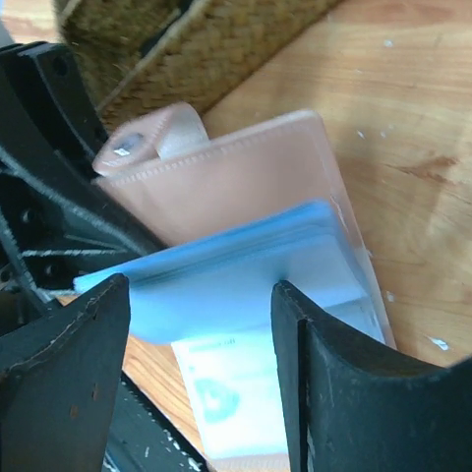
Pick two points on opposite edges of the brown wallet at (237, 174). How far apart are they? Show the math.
True span ≈ 9.4 cm
Opposite edges: (99, 173), (340, 176)
Span in pixels = sqrt((340 - 99)^2 + (176 - 173)^2) = 241 px
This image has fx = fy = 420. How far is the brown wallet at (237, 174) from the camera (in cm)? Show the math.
Depth = focal length * true span / span in pixels = 420 * 9.4 / 241 = 16.4 cm
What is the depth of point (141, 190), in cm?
16.9
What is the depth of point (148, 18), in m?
0.287
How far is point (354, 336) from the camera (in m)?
0.090
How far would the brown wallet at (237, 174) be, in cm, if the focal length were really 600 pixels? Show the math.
Depth = focal length * true span / span in pixels = 600 * 9.4 / 241 = 23.4 cm
